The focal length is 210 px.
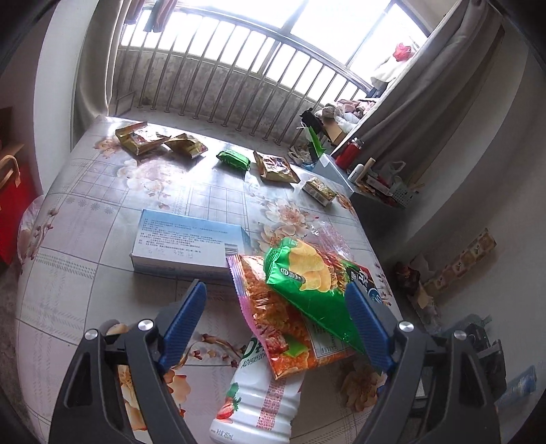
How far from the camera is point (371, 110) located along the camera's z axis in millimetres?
907

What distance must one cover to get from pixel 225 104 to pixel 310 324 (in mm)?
1996

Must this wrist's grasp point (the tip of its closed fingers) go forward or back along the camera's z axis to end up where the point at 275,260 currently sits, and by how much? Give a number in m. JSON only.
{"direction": "forward", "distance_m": 0.079}

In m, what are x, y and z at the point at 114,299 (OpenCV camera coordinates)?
(-0.163, 0.071, 0.162)

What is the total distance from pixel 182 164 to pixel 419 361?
0.418 m

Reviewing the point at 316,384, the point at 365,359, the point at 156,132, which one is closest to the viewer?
the point at 316,384

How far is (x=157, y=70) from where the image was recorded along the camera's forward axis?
4.053 ft

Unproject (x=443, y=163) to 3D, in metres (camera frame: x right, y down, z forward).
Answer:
(1.129, -0.443, 0.991)

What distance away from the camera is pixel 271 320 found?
17.0 cm

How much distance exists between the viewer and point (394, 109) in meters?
0.853

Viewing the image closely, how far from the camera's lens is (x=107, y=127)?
32.9 cm

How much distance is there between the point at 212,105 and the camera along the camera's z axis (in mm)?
1639

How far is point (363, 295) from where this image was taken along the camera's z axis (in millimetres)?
92

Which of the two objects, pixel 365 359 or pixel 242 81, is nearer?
pixel 365 359

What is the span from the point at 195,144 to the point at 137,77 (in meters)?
1.813

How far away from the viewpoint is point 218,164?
412 mm

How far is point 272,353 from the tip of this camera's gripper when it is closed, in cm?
6.5

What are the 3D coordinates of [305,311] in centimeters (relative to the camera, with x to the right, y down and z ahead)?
(2.8, 6.9, 16.9)

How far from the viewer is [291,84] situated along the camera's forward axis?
1603 millimetres

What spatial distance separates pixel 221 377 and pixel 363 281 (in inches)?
8.44

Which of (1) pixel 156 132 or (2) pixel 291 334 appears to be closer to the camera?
(2) pixel 291 334

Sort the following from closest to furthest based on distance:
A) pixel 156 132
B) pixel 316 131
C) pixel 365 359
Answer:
1. pixel 365 359
2. pixel 156 132
3. pixel 316 131

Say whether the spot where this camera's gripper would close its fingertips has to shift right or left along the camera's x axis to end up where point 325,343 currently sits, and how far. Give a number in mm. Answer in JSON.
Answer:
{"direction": "right", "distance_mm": 49}

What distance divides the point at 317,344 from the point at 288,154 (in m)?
1.968

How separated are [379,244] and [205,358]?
1.480 meters

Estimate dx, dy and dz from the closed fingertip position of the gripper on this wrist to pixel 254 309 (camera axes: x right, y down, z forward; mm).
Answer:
(-16, 35, 44)

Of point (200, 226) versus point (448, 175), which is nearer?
point (200, 226)
